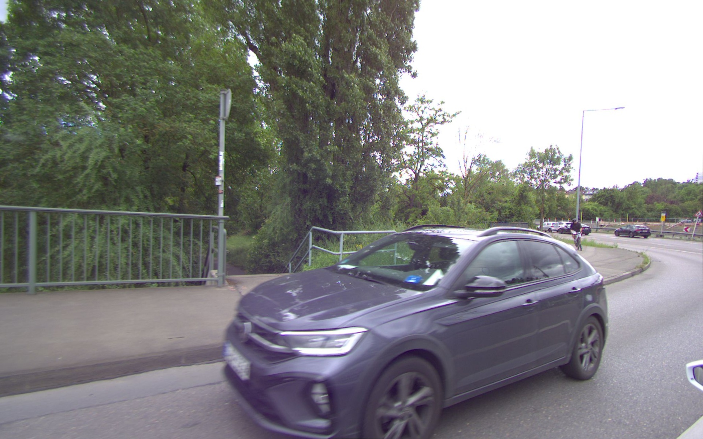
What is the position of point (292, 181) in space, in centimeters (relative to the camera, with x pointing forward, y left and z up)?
(1089, 188, 118)

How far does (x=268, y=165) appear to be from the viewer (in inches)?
527

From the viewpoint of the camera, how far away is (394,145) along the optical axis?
13233 millimetres

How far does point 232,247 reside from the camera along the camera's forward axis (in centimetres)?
4781

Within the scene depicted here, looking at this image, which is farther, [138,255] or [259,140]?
[259,140]

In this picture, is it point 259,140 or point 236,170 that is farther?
point 236,170

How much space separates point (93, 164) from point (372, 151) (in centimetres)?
745

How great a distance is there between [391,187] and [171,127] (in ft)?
24.9

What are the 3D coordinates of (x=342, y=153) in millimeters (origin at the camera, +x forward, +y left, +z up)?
(11593, 362, 2138)

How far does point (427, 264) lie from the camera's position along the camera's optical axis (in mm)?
3763

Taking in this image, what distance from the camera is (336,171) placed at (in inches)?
426

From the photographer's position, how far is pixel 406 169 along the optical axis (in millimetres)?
33492

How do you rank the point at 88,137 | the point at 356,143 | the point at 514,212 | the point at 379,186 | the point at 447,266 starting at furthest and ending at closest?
1. the point at 514,212
2. the point at 379,186
3. the point at 356,143
4. the point at 88,137
5. the point at 447,266

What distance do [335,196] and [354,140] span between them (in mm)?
1767

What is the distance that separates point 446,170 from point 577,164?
11.5m

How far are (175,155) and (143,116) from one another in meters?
1.64

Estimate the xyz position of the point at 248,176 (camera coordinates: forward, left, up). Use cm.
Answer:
(1339, 392, 165)

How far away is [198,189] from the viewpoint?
14.7m

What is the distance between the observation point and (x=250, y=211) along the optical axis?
38.6 m

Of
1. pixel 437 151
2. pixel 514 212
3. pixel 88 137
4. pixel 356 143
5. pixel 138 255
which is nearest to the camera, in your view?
pixel 88 137

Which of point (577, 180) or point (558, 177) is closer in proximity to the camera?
point (577, 180)

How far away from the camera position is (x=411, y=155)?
29.2 m

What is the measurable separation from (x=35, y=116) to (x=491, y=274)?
9908 mm
